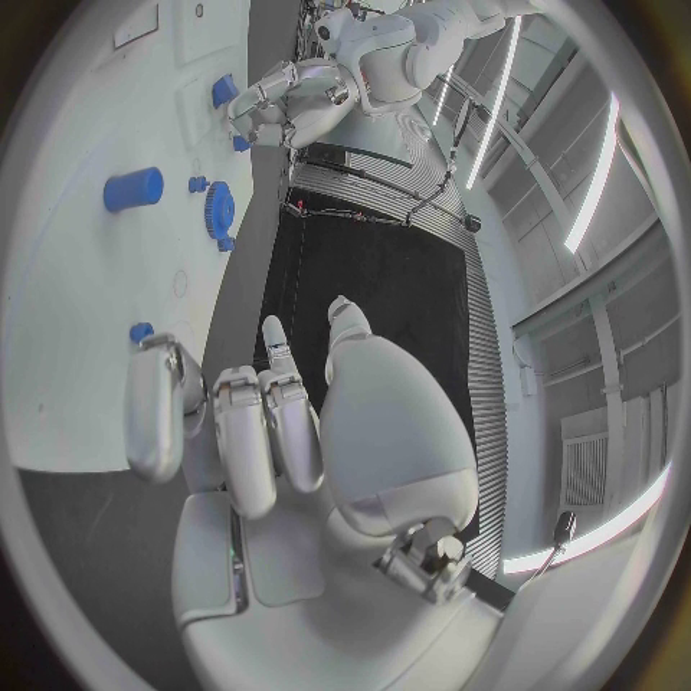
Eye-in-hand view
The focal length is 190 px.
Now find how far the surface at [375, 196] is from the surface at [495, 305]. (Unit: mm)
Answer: 1748
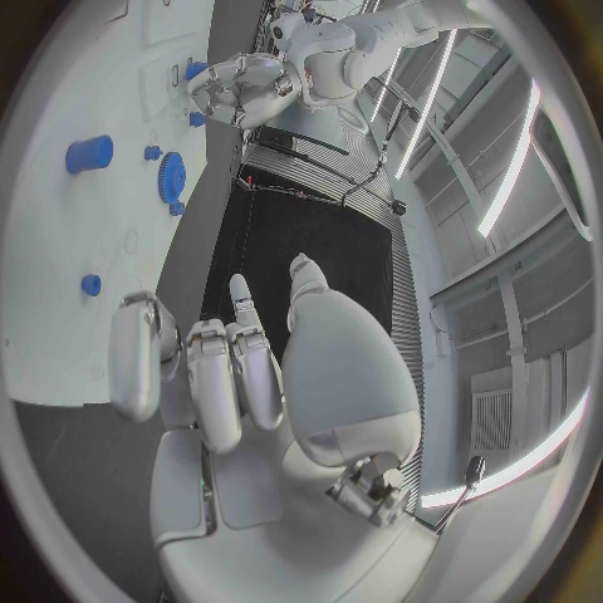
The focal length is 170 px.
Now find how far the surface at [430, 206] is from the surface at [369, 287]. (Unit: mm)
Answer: 3190
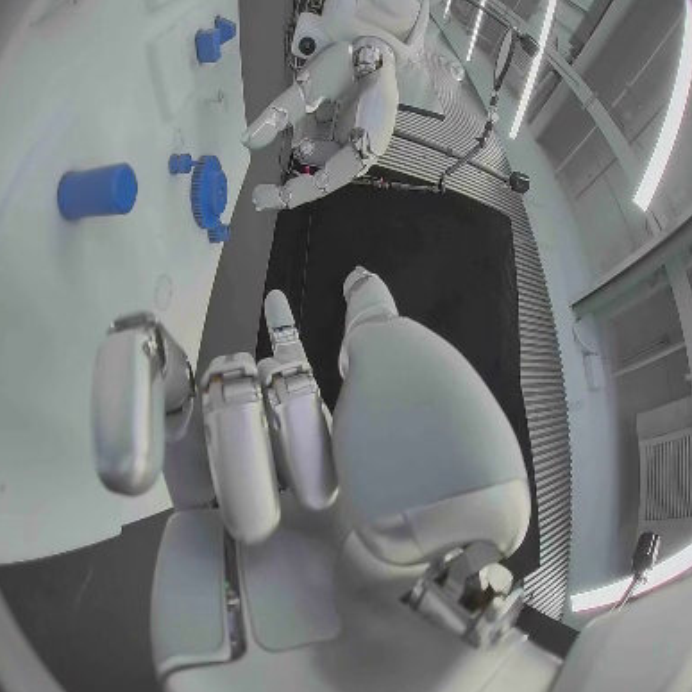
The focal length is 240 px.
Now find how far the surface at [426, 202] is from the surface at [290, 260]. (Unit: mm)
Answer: 870
